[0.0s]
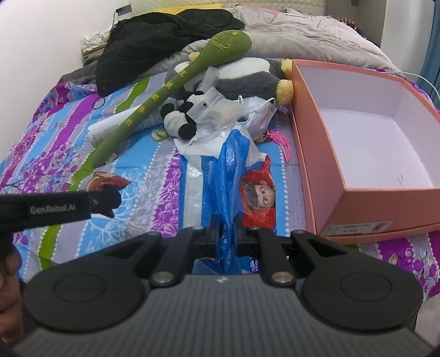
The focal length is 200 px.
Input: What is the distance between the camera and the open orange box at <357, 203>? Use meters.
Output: about 0.153 m
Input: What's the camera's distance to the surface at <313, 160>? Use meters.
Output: about 0.246 m
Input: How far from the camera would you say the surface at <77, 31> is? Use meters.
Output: about 1.160 m
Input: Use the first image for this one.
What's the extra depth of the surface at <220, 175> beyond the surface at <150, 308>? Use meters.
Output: about 0.101 m
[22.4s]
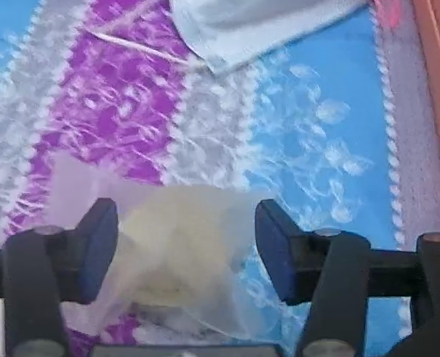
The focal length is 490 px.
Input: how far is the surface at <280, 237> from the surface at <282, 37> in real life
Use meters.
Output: about 0.204 m
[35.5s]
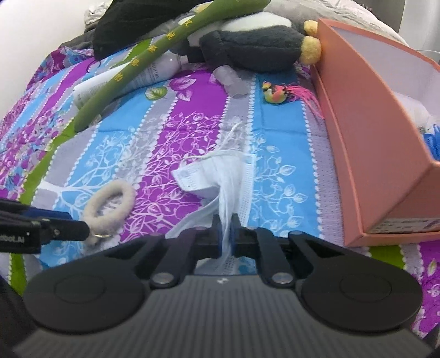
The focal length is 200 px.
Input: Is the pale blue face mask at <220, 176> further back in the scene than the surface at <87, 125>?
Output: no
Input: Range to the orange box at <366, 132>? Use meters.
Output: about 0.142 m
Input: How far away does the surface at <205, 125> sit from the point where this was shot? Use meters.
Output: about 0.260 m
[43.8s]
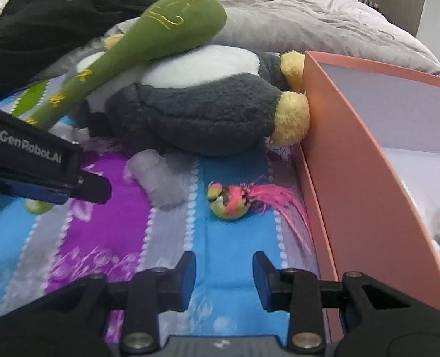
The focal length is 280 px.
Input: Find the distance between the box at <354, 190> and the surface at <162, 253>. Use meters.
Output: about 0.155 m
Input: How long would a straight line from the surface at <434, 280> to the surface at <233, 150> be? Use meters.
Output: about 0.207 m
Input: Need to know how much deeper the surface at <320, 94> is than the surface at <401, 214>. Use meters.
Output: about 0.119 m
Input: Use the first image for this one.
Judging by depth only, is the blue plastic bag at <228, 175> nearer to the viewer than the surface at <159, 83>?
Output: yes
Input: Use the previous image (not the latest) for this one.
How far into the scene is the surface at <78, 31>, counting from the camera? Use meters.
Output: about 1.126 m
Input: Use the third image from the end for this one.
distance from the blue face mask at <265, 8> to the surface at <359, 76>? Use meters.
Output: about 0.072 m
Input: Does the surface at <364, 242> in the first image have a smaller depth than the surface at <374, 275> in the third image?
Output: no
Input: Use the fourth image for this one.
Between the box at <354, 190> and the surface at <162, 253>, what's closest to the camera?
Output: the box at <354, 190>
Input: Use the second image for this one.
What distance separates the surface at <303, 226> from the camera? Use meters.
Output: about 0.225 m
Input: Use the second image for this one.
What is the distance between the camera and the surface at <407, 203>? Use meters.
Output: about 0.229 m
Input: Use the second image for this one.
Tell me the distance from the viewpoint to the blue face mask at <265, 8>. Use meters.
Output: about 0.290 m
